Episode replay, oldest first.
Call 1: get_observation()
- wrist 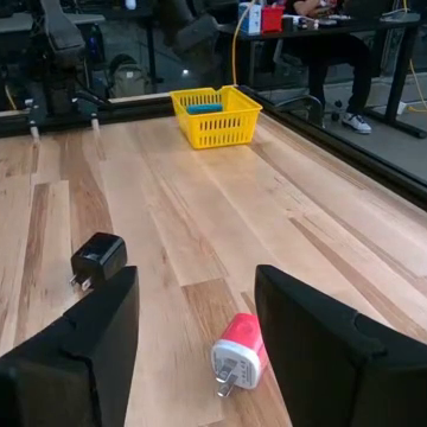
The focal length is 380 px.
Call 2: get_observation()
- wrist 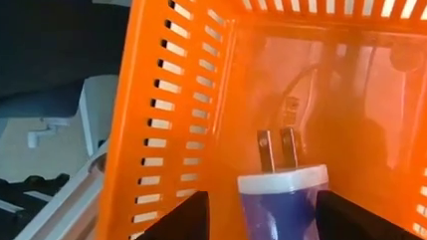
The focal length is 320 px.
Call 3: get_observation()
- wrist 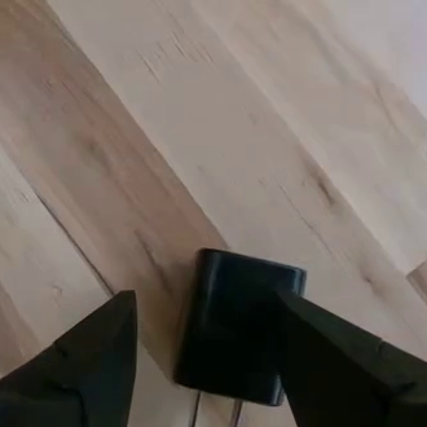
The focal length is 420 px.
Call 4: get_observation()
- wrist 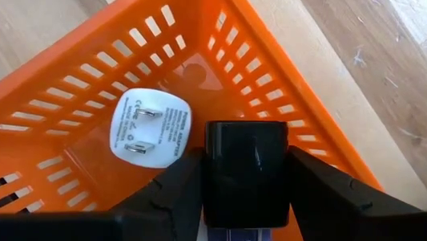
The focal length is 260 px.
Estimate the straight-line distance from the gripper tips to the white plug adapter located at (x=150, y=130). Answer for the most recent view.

0.042 meters

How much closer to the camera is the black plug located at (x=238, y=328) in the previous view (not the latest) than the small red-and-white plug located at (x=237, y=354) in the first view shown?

0.102 meters

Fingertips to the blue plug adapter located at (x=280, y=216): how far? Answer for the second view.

0.016 meters

